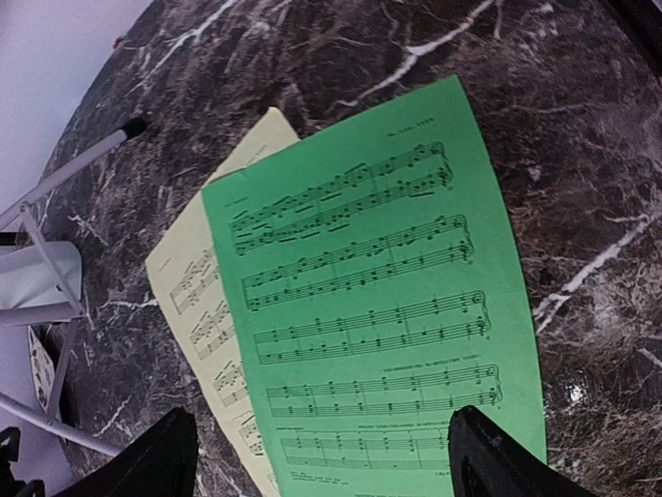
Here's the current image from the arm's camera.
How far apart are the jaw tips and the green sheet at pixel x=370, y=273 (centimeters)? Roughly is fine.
The green sheet at pixel x=370, y=273 is 13 centimeters away.
